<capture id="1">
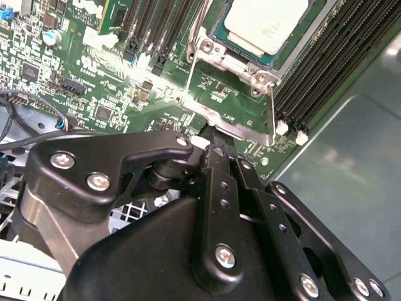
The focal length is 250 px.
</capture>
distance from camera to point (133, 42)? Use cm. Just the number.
16.1
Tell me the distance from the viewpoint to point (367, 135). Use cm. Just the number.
16.5
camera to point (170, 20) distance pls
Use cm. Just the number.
16.4
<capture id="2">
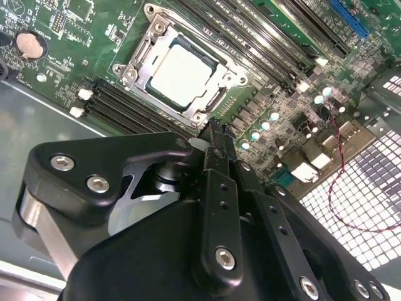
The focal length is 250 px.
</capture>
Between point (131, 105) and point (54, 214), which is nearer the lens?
point (54, 214)
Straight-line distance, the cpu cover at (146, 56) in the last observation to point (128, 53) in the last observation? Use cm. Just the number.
1.8
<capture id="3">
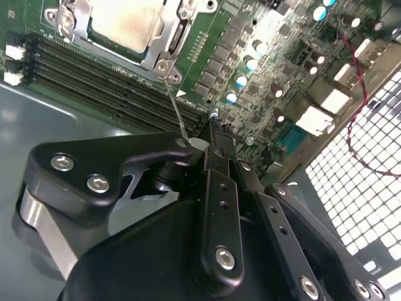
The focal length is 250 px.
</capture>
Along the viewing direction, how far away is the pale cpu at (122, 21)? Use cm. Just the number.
16.3
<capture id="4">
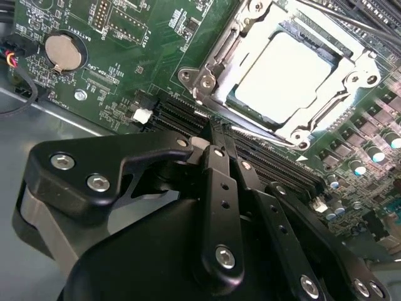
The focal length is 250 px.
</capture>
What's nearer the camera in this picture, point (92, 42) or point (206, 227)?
point (206, 227)
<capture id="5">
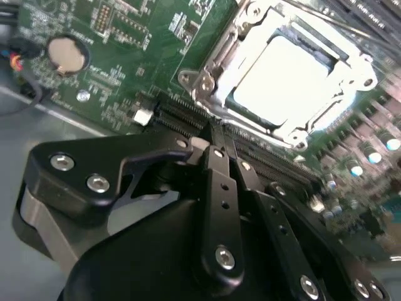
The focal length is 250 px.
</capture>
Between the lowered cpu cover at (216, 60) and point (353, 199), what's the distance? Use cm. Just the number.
16.6
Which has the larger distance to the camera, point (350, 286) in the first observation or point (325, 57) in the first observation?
point (325, 57) in the first observation
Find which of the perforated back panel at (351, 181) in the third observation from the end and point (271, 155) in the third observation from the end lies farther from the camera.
point (271, 155) in the third observation from the end
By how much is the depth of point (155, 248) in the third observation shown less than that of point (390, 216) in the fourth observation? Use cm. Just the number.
14.2
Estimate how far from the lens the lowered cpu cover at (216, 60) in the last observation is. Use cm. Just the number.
13.9
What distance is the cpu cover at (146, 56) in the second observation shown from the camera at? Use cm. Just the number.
20.2
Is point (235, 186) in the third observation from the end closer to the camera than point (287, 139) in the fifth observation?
Yep
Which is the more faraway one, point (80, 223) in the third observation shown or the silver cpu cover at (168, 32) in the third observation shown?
silver cpu cover at (168, 32) in the third observation shown
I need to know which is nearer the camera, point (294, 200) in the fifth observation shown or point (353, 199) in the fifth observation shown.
point (294, 200) in the fifth observation shown
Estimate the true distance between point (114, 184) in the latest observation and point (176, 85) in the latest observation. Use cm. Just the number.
9.8
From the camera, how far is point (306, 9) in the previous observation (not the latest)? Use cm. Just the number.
12.3
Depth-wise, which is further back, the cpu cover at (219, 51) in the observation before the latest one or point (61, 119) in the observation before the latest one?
point (61, 119) in the observation before the latest one
